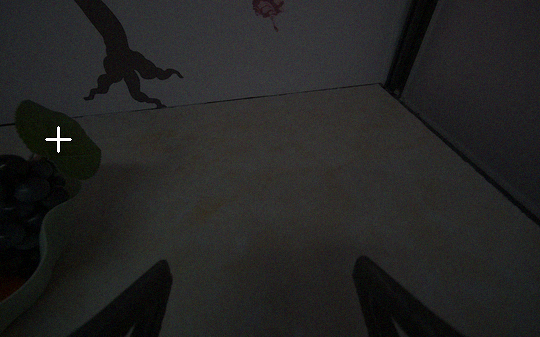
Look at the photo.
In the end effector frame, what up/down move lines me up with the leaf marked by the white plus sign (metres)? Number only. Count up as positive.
+0.027

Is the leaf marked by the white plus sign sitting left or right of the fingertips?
left

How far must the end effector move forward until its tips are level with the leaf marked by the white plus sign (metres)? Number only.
0.097

